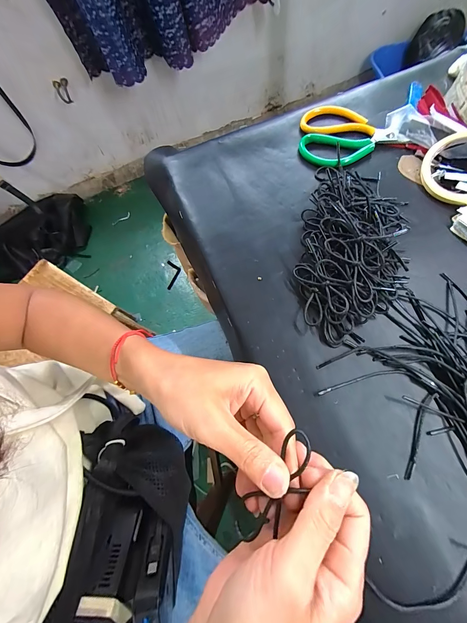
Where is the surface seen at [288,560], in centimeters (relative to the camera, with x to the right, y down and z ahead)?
(2.9, 12.0, 15.7)

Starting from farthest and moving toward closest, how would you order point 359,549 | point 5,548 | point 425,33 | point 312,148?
point 425,33
point 312,148
point 5,548
point 359,549

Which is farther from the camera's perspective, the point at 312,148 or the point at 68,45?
the point at 68,45

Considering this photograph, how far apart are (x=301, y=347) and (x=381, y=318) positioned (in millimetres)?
94

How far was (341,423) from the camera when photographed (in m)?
0.268

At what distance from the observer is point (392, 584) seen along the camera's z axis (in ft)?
0.780

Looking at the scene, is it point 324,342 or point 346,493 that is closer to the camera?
point 346,493

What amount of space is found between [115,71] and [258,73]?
591mm

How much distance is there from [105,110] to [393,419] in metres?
1.325

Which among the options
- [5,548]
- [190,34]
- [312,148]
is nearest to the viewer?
[5,548]

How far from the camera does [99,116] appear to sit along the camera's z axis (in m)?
1.020

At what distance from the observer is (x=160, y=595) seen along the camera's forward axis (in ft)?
0.884

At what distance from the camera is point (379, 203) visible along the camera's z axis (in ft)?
0.915

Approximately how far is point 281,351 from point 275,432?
10.3 centimetres

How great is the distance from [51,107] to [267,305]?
3.978ft

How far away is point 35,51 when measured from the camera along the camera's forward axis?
0.782m

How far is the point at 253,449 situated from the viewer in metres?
0.184

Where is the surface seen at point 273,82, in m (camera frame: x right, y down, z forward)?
(0.183, -1.050, 1.079)

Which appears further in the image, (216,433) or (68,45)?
(68,45)

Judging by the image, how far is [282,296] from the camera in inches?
11.84

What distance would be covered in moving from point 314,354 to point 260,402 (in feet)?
0.362

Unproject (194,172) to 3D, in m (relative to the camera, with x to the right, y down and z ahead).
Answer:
(-0.051, -0.194, 0.352)

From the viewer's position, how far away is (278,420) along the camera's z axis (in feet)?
0.634
